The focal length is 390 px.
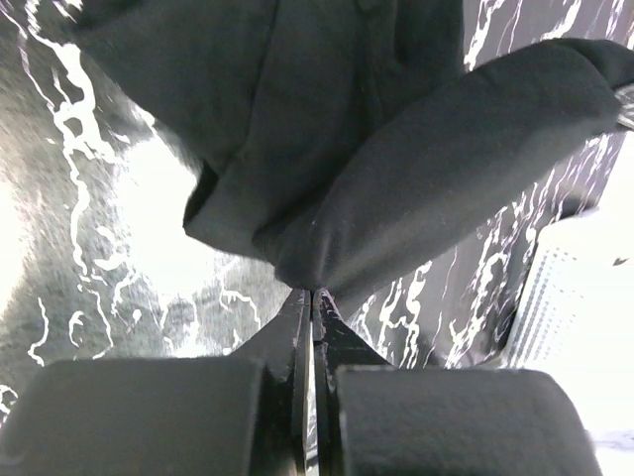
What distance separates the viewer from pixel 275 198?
283mm

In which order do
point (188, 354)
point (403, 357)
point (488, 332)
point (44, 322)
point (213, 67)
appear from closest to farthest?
point (213, 67), point (44, 322), point (188, 354), point (403, 357), point (488, 332)

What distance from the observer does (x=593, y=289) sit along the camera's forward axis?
51.1cm

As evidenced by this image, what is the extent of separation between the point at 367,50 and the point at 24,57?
20.7cm

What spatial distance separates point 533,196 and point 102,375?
0.564 meters

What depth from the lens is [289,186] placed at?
0.284m

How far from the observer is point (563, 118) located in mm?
200

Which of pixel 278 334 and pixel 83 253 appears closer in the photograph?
pixel 278 334

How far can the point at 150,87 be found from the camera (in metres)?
0.219

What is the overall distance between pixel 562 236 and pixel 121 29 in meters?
0.570

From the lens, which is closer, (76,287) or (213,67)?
(213,67)

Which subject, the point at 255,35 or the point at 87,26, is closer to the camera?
the point at 87,26

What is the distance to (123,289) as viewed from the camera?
0.884 feet

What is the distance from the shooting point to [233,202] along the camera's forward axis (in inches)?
10.82

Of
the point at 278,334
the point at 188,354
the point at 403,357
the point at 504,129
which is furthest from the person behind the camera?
the point at 403,357

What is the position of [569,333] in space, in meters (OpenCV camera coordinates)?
(0.360, 0.132, 0.549)

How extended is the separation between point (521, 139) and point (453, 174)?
4.8cm

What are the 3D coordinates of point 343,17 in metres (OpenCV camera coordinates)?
(0.017, -0.152, 0.260)

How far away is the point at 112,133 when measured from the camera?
0.226 m

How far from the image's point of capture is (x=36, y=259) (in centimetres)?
23.3

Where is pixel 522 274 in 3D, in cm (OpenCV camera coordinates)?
(31.1, 4.9, 58.4)

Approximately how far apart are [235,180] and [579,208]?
0.565 metres

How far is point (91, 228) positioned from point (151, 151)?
62 mm
